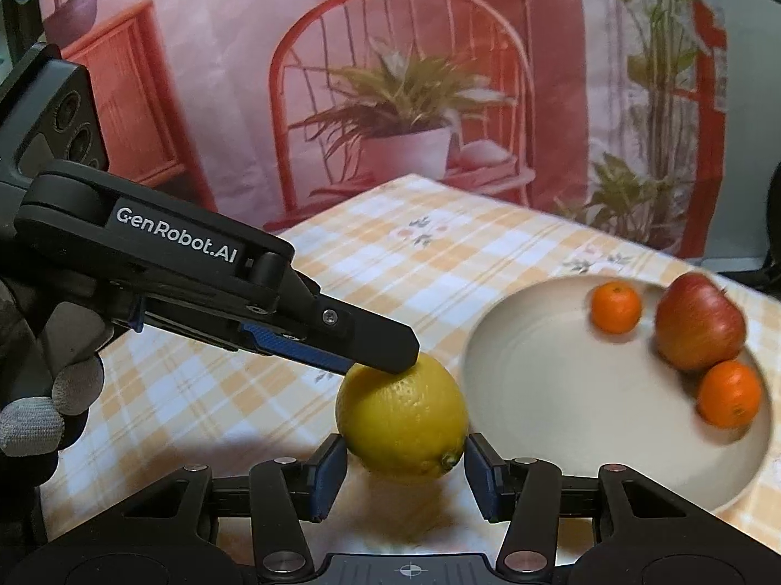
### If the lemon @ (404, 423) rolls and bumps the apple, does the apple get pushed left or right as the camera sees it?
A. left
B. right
B

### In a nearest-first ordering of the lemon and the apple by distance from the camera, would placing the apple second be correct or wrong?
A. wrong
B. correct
B

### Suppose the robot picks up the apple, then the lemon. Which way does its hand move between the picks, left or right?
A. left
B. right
A

